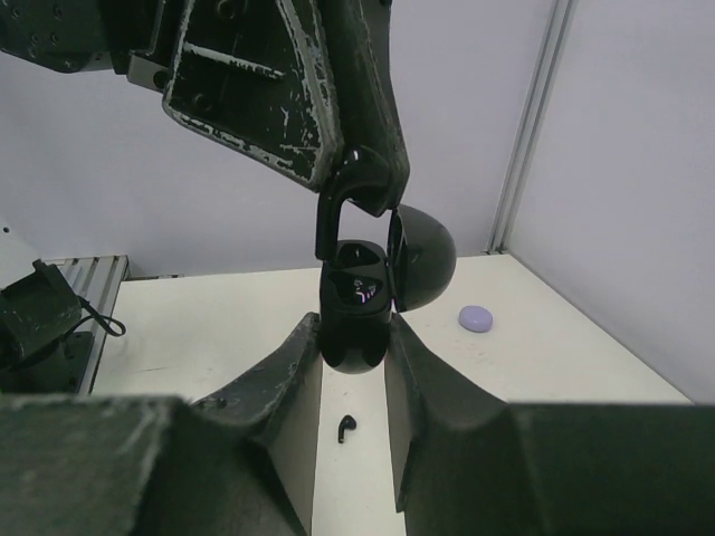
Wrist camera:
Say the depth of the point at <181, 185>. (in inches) 27 in
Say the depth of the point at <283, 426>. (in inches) 3 in
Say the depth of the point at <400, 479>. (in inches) 4 in
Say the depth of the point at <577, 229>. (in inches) 29 in
